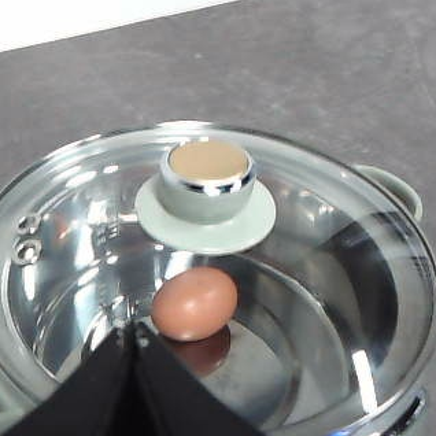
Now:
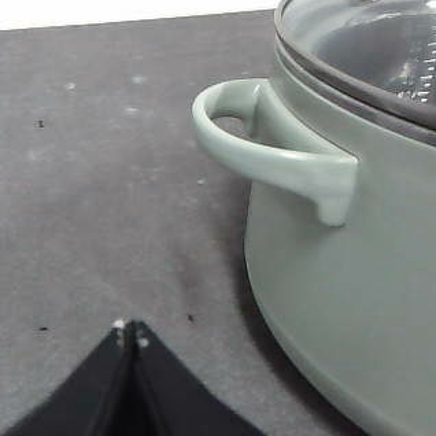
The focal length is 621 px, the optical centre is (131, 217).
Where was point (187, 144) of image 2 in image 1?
out of view
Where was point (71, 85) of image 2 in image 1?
out of view
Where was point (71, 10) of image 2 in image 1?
out of view
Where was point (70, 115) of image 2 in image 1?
out of view
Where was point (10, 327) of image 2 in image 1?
out of view
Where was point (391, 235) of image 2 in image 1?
out of view
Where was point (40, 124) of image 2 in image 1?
out of view
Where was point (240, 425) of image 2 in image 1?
on the gripper
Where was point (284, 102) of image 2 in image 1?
out of view
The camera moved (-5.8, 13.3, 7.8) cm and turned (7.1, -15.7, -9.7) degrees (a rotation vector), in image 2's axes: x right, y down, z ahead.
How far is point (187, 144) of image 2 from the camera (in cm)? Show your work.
Match in image 1: out of view, so can't triangulate
Estimated depth ~ 47.1 cm
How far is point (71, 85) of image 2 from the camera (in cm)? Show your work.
Match in image 1: out of view, so can't triangulate
Estimated depth ~ 58.2 cm
